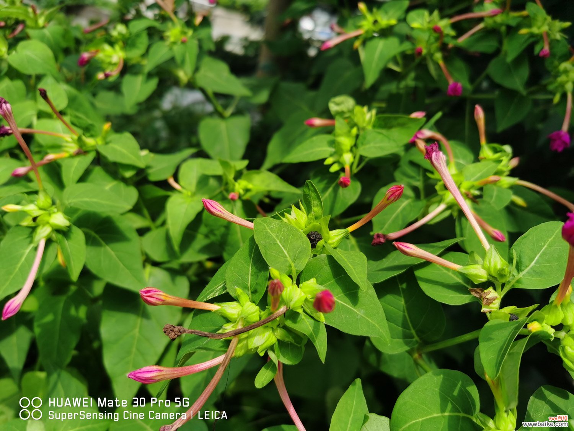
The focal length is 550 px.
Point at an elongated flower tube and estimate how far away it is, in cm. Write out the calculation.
Pixel: (452, 188)
Endpoints: (429, 146), (488, 248)
Apparent size = √((488 − 429)² + (248 − 146)²) = 118 px
True size ≈ 4.6 cm
Distance from the camera = focal length × true size / apparent size = 550 × 4.6 / 118 = 21.4 cm
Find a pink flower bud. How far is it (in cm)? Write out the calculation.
Pixel: (224, 213)
Endpoints: (201, 201), (252, 228)
Apparent size = √((252 − 201)² + (228 − 201)²) = 58 px
True size ≈ 2.2 cm
Distance from the camera = focal length × true size / apparent size = 550 × 2.2 / 58 = 20.9 cm
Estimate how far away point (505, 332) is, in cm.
18.9
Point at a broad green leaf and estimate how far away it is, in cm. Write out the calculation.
Pixel: (402, 261)
Endpoints: (368, 274), (460, 239)
Apparent size = √((460 − 368)² + (274 − 239)²) = 98 px
True size ≈ 4.0 cm
Distance from the camera = focal length × true size / apparent size = 550 × 4.0 / 98 = 22.4 cm
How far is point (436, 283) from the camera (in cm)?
21.9
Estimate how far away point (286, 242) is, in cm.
19.7
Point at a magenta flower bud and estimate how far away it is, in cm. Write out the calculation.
Pixel: (171, 372)
Endpoints: (129, 377), (222, 360)
Apparent size = √((222 − 129)² + (377 − 360)²) = 95 px
True size ≈ 3.1 cm
Distance from the camera = focal length × true size / apparent size = 550 × 3.1 / 95 = 17.9 cm
